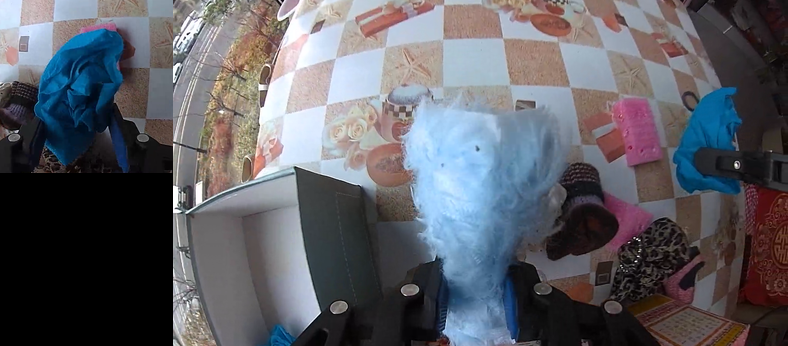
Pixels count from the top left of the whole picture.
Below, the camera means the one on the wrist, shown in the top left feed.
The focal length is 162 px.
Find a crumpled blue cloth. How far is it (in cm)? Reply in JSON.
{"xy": [85, 80], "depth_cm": 9.3}
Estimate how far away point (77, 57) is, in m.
0.097
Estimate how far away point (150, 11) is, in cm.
18.0
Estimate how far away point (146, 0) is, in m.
0.181
